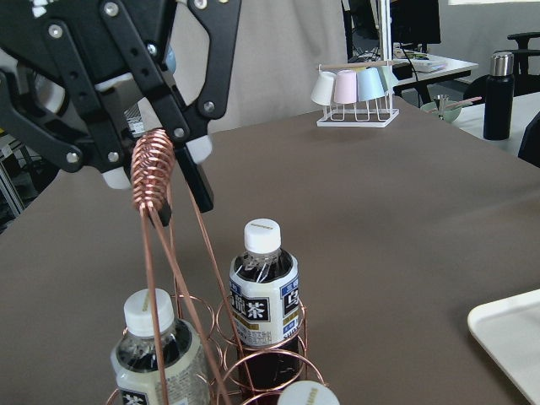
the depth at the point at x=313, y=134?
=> Around 120.1 cm.
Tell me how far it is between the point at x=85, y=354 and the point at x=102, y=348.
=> I'd say 2.3 cm.
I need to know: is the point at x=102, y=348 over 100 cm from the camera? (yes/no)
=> No.
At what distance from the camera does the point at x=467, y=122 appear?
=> About 133.1 cm from the camera.
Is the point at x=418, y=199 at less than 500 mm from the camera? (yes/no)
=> No.
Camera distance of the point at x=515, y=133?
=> Roughly 117.7 cm.
